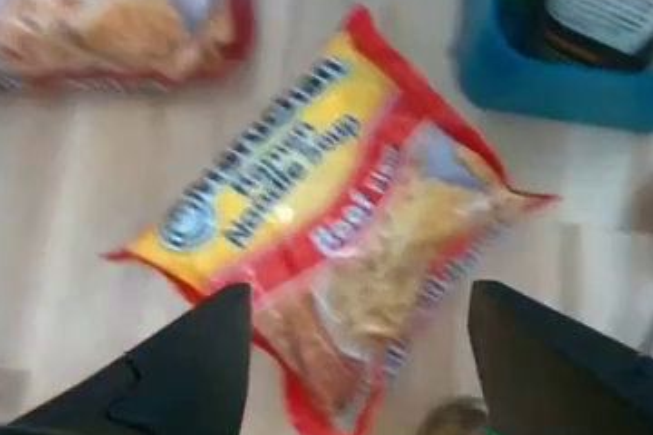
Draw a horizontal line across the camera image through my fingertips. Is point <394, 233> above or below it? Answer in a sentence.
Point <394, 233> appears above the fingertips in the camera image.

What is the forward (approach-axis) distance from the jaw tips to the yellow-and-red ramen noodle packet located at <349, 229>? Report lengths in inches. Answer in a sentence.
To be level with the yellow-and-red ramen noodle packet located at <349, 229>, the gripper must still advance 4.1 inches.

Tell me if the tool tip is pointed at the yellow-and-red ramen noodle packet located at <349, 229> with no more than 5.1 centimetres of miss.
Yes

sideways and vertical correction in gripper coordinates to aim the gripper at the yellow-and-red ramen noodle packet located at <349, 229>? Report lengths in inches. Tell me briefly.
Move 0.1 inches to the right and 1.0 inches down.

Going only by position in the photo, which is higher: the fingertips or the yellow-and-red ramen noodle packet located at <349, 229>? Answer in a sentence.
The yellow-and-red ramen noodle packet located at <349, 229> is higher in the photo.

